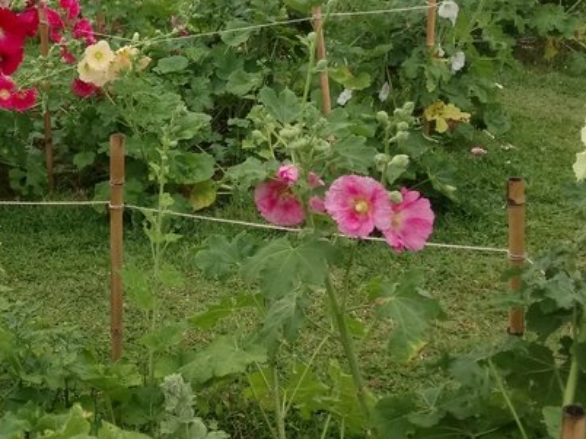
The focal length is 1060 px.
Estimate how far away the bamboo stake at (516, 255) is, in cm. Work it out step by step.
Edge pixels: (517, 177), (516, 335)
Physical span ≈ 32.7 cm
Apparent span = √((517 − 516)² + (335 − 177)²) = 158 px
Depth = focal length × physical span / apparent span = 1060 × 32.7 / 158 = 219.4 cm
